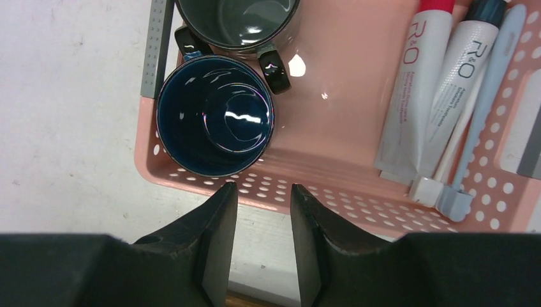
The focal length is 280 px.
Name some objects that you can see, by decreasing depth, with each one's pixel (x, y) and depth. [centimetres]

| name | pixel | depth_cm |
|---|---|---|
| dark blue cup | [215, 115] | 27.0 |
| pink plastic basket | [343, 60] | 26.8 |
| dark glass mug | [245, 29] | 26.3 |
| light blue toothbrush | [454, 203] | 23.8 |

